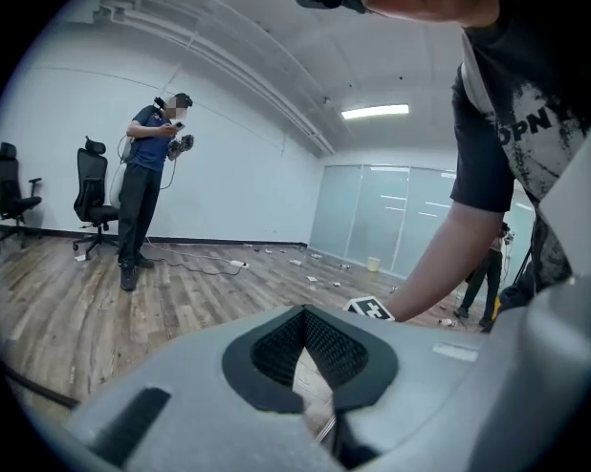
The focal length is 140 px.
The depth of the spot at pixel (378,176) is 111.7 inches.
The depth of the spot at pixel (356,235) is 122.2 inches.
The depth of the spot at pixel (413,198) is 92.6 inches.
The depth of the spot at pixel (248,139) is 90.7 inches.
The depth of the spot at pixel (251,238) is 109.8 inches.
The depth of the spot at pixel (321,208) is 146.7 inches.
